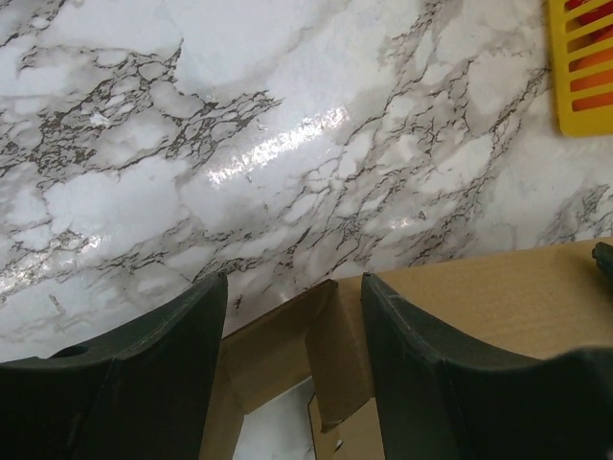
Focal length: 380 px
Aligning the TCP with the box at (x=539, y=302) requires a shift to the right.
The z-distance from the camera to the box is 15.3 cm.
